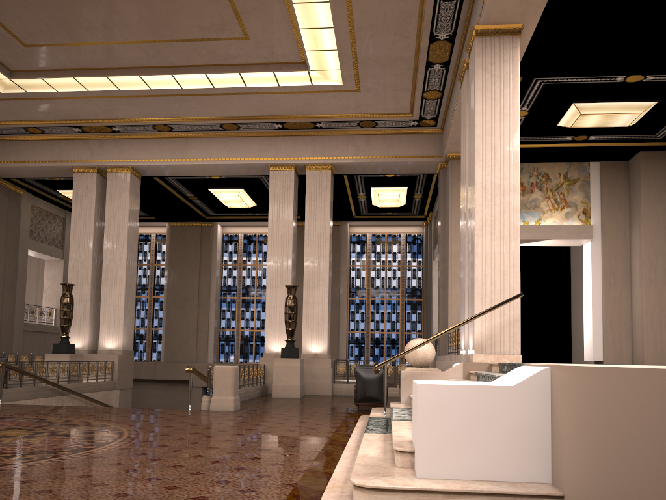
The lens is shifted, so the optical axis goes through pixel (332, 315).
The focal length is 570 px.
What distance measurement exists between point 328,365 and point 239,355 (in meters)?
8.80

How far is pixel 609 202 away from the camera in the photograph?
15.1m

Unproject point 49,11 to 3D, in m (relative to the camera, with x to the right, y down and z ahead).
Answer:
(-5.38, -5.78, 10.88)

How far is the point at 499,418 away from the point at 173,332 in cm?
2031

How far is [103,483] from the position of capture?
14.3ft

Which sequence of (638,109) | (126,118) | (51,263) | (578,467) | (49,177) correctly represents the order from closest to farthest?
(578,467)
(638,109)
(126,118)
(49,177)
(51,263)

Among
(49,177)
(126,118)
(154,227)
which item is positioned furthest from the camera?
(154,227)

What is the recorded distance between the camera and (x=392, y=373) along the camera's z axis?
71.2 ft

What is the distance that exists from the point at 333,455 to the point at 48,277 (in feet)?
63.0

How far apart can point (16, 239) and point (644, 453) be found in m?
20.3

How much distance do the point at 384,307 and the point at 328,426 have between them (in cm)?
1486

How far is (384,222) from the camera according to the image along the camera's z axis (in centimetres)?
2263

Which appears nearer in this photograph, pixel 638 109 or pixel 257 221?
pixel 638 109

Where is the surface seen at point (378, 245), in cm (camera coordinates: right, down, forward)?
(184, -282, 2305)

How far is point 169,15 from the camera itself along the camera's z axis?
35.9 feet

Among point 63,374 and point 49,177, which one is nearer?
point 63,374

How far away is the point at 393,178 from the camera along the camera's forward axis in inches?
692

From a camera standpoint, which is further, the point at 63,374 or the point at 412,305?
the point at 412,305

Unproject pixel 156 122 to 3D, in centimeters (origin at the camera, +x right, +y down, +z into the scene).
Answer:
(-476, -522, 1545)

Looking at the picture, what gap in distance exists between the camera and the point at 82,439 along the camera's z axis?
6.64 meters

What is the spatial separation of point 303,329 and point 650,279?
8902mm

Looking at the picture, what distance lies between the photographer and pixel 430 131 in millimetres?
15554

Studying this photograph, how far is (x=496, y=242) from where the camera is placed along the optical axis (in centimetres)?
896
